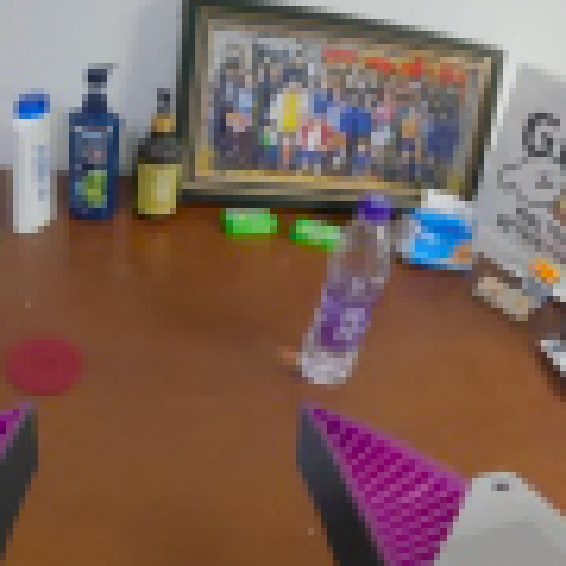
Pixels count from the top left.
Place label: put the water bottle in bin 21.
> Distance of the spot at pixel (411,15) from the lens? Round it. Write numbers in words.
ninety-one centimetres
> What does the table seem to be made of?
Brown wood
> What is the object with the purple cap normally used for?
It is normally used for holding drinking water.
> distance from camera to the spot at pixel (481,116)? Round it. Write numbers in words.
ninety-nine centimetres
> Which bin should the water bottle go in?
The water bottle should go in bin 21.
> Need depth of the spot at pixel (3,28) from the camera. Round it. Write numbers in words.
seventy-four centimetres
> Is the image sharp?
No, the image is blurry and low in detail.
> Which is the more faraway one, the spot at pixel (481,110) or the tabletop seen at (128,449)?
the spot at pixel (481,110)
